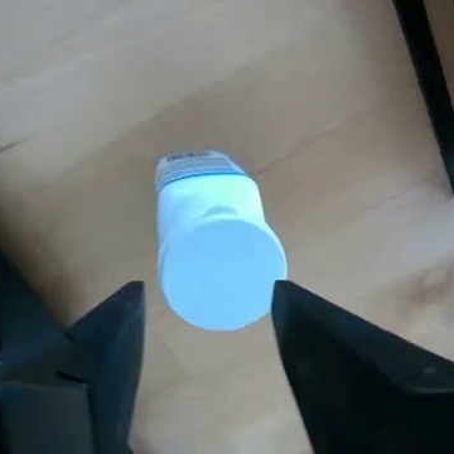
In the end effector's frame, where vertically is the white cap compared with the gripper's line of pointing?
The up/down move of the end effector in its own frame that lines it up with the white cap is 0.2 in up.
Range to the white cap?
From the look of it, the white cap is 4.8 in from the camera.
